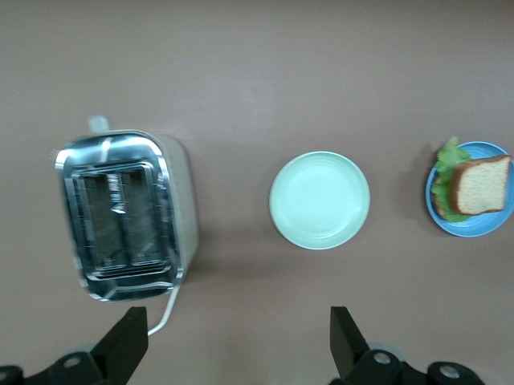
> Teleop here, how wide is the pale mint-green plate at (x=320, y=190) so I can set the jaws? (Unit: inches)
~8.0 inches.
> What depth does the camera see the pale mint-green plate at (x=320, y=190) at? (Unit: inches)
~24.9 inches.
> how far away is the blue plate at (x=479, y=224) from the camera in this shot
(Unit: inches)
~25.8 inches.
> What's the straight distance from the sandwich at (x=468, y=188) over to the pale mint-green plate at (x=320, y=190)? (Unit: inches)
~11.1 inches.
